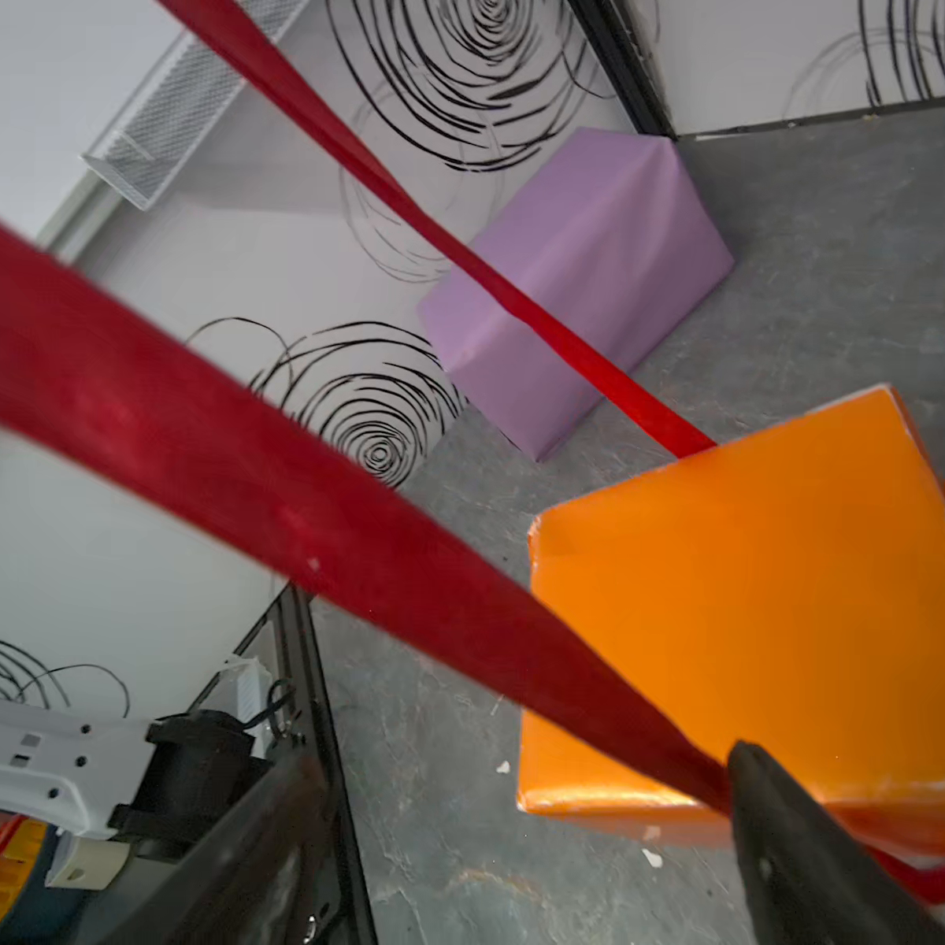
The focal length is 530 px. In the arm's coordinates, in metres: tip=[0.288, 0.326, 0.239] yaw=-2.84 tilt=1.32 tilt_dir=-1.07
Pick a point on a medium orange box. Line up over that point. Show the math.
Medium orange box: at (768, 579)
Spot straight below the gripper: (847, 927)
Error right in the image ≈ 0.033 m (as if seen from straight overhead; perspective puts the point's pixel left of the landing spot)
Error up in the image ≈ 0.084 m
Image right, in the arm's axes = (cos(yaw), sin(yaw)) = (cos(-2.84), sin(-2.84)) = (-0.955, -0.297)
Image up, in the arm's axes = (-sin(yaw), cos(yaw)) = (0.297, -0.955)
Move = error right * image right + error up * image up = 0.033 * (-0.955, -0.297) + 0.084 * (0.297, -0.955) = (-0.007, -0.090) m
New position = tip + move = (0.288, 0.326) + (-0.007, -0.090) = (0.281, 0.236) m
Distance to move = sqrt((-0.007)^2 + (-0.090)^2) = 0.090 m
Lined up before the move (within 0.02 m)? 0.090 >= 0.02, so no
